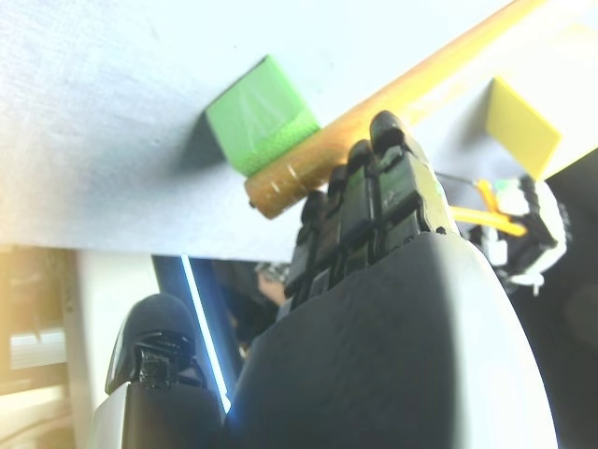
* **the point at [1, 183] distance to camera (m):** 0.187
* **the point at [426, 48] camera range (m):** 0.260
* **lens-to-point at [33, 117] distance (m):** 0.167
* **the point at [479, 40] depth estimate (m):** 0.154
* **lens-to-point at [505, 87] distance (m):** 0.324
* **the point at [178, 224] depth from viewpoint (m):** 0.294
* **the point at [259, 228] observed depth (m):** 0.365
